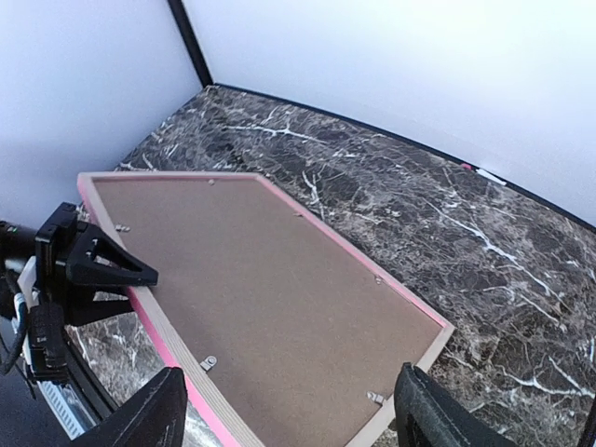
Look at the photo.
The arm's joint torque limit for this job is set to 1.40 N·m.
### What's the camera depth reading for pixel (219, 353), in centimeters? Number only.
22.6

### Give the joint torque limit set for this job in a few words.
1.40 N·m

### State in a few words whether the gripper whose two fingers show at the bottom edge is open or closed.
It is open.

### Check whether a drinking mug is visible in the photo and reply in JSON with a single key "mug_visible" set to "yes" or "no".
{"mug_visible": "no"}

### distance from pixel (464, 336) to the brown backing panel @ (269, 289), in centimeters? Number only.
29.2

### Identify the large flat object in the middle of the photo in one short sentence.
It is a brown board with pale and pink edges.

